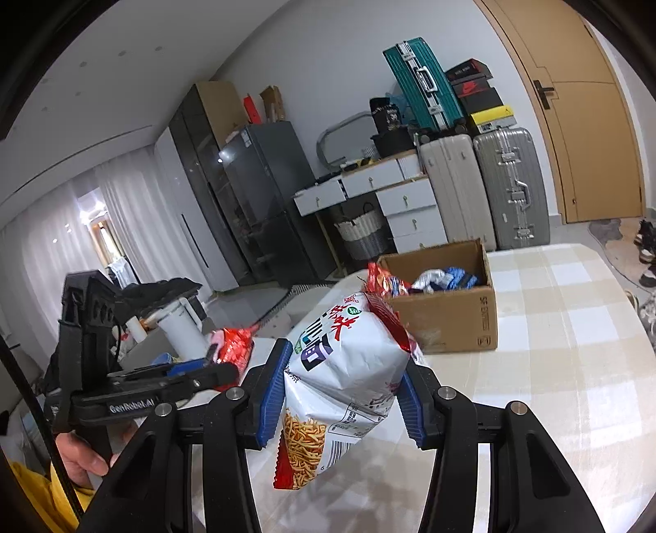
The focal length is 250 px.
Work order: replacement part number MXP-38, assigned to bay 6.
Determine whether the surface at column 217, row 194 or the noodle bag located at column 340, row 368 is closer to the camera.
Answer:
The noodle bag located at column 340, row 368
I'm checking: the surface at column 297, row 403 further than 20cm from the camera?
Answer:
No
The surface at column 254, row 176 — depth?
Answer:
185.9cm
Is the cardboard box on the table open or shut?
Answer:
The cardboard box is open.
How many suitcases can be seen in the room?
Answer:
There are three suitcases.
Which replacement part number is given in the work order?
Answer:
The replacement part number is MXP-38.
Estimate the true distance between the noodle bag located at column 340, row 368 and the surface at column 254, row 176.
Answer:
211.3cm
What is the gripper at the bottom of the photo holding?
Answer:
It is holding a white and red plastic food packet with noodles pictured on it.
